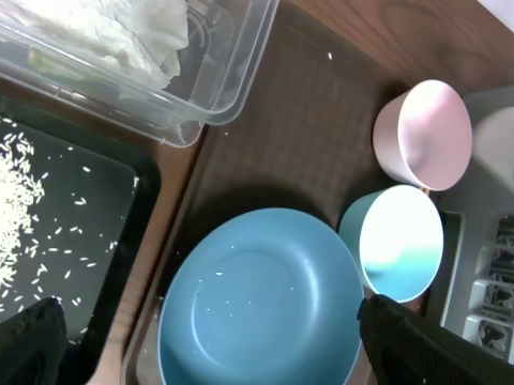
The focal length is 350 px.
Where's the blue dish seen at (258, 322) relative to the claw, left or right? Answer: Right.
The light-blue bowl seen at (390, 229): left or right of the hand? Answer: Right.
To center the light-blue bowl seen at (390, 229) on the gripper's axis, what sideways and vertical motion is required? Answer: Right 0.204 m, then down 0.138 m.
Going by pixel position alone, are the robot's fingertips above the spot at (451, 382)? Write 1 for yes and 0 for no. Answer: 1.
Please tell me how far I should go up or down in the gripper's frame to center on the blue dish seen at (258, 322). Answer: Down 0.187 m.
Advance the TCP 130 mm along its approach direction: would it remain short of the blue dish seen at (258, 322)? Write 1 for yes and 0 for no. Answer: 1
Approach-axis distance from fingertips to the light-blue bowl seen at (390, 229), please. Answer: Around 0.265 m.
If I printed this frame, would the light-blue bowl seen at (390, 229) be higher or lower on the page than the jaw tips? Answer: Higher.
